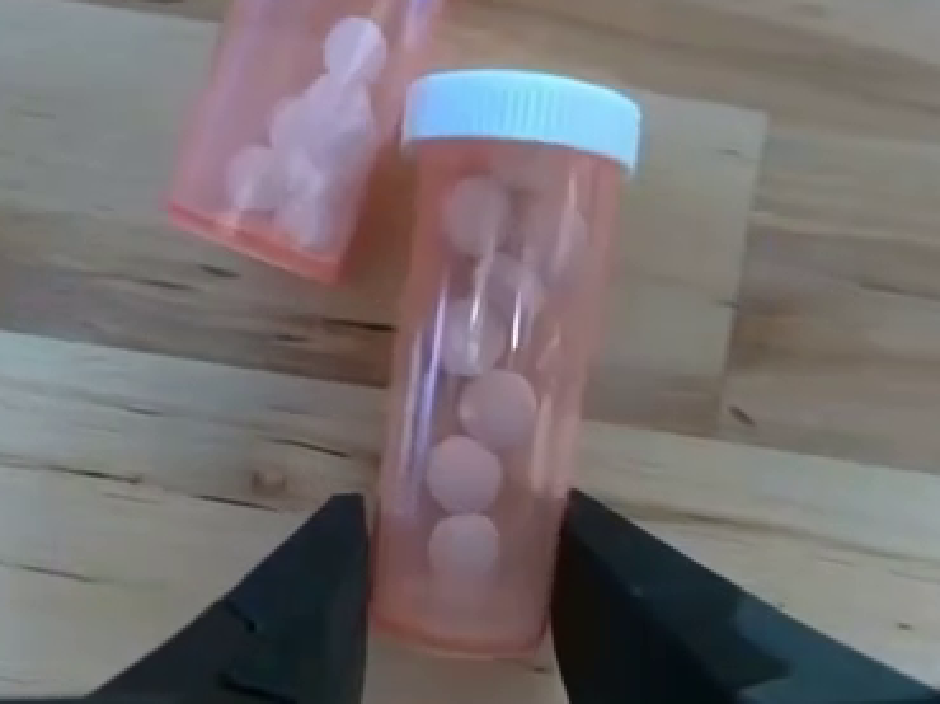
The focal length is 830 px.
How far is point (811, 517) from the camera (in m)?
0.109
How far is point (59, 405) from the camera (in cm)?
10.6
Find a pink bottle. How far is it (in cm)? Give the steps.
Position in the image: (486, 362)
Edges: (481, 654), (527, 71)
Span in pixels = √((527 − 481)² + (654 − 71)²) = 585 px
True span ≈ 6.5 cm
Distance from the camera = focal length × true span ÷ span in pixels = 830 × 6.5 ÷ 585 = 9.2 cm
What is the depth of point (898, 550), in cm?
10.9
